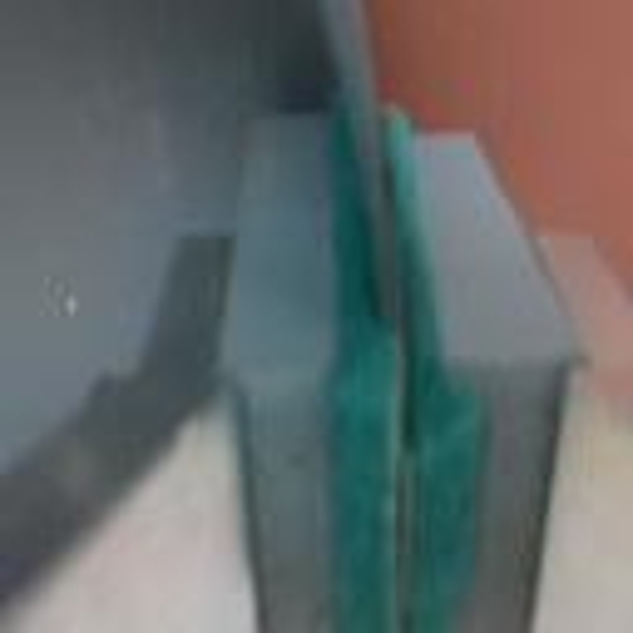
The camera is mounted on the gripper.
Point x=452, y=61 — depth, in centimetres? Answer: 9.9 centimetres
